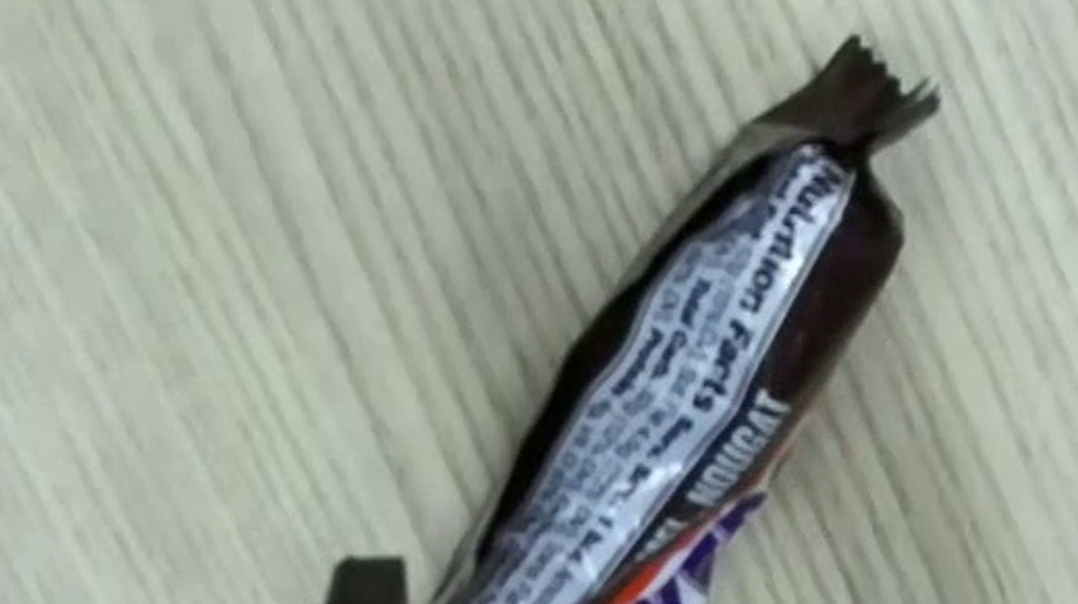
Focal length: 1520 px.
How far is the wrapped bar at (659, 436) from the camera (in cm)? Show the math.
True size ~ 3.0 cm
Edges: (554, 377), (763, 494)
Size in pixels = sqrt((763 - 554)**2 + (494 - 377)**2) = 240 px
Distance from the camera = focal length * true size / size in pixels = 1520 * 3.0 / 240 = 19.0 cm
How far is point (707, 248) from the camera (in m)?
0.180
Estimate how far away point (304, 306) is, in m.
0.211
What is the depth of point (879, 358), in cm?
21.0
